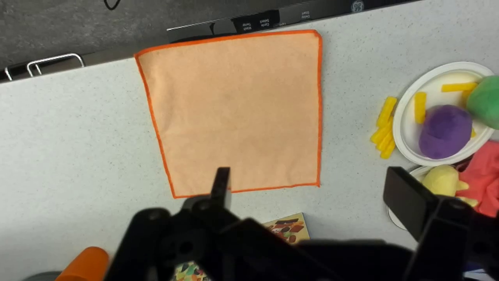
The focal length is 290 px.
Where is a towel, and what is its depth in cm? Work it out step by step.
Pixel: (237, 113)
Opposite edges: (152, 121), (321, 107)
Size in pixels = sqrt((321 - 152)^2 + (121 - 107)^2) = 170 px
True size ≈ 28.2 cm
Distance from the camera = focal length * true size / size in pixels = 290 * 28.2 / 170 = 48.1 cm
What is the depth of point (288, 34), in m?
0.422
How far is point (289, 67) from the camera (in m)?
0.443
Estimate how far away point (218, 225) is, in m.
0.101
